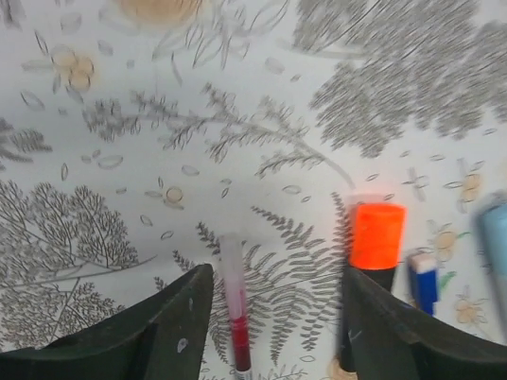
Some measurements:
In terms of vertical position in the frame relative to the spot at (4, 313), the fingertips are further up.
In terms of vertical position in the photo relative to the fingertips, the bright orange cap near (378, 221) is further up.
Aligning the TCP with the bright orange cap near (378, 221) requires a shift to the right.
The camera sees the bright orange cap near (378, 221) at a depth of 0.19 m.
